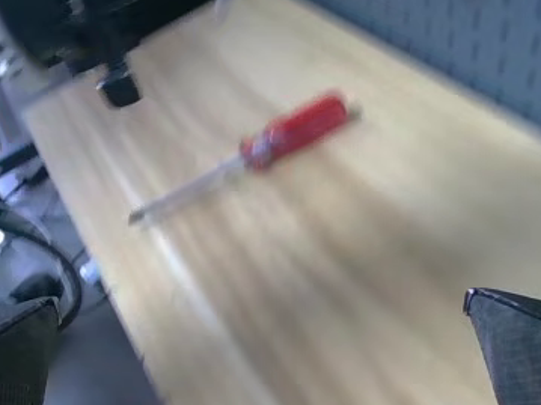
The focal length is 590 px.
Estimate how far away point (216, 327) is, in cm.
36.3
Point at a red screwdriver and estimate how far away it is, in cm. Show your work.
Pixel: (296, 131)
Endpoints: (130, 221), (345, 104)
Span in the image = sqrt((345 - 130)^2 + (221 - 104)^2) = 245 px
True span ≈ 18.2 cm
Depth = focal length * true span / span in the image = 590 * 18.2 / 245 = 43.8 cm
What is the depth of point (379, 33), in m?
0.545
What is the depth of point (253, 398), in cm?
32.6
